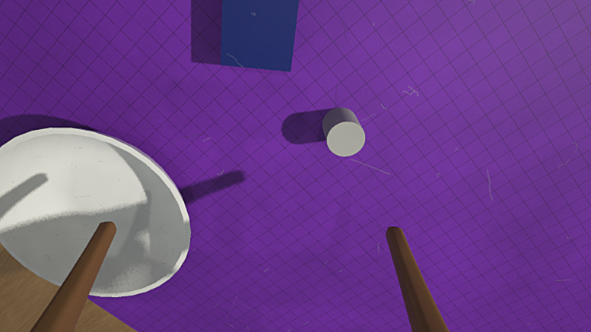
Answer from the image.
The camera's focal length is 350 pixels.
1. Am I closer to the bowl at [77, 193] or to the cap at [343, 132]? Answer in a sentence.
For the bowl at [77, 193] versus the cap at [343, 132], the item nearer the tool tip is the cap.
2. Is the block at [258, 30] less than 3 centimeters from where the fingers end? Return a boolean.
False
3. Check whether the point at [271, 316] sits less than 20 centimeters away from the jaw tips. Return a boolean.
True
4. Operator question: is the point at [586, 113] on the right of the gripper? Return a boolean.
True
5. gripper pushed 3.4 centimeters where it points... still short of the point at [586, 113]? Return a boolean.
True
